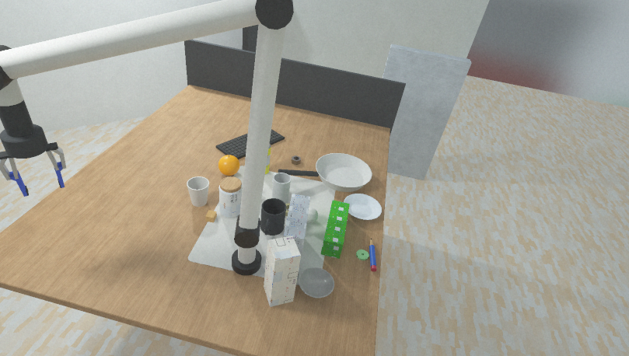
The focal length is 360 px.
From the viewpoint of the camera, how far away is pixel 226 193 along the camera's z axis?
1.20 meters

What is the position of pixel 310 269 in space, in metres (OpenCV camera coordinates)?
(-0.013, 0.281, 1.112)

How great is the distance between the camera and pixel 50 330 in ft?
5.36

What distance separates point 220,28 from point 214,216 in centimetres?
72.6

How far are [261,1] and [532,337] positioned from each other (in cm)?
218.2

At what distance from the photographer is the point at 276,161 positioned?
158.0cm

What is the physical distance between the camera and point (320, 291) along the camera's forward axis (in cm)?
107.7

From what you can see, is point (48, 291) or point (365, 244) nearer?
point (48, 291)

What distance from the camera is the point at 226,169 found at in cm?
140.7

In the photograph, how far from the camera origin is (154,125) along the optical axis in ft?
5.48

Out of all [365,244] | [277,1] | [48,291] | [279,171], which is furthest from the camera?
[279,171]

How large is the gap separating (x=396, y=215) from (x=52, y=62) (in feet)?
7.41

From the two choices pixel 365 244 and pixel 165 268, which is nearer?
pixel 165 268

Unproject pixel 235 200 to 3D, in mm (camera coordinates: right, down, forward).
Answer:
(-268, 79, 1226)

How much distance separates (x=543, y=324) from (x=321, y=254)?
5.301 feet

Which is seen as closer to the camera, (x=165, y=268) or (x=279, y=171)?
(x=165, y=268)

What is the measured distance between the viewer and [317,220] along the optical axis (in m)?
1.32

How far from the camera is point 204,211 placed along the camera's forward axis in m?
1.28

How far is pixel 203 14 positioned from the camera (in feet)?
2.14

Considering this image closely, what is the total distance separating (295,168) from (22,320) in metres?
1.45

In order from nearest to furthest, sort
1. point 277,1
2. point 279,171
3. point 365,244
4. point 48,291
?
point 277,1
point 48,291
point 365,244
point 279,171

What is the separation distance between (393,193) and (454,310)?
1.00 metres

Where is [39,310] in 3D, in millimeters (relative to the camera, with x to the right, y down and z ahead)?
(-1309, 631, 1699)
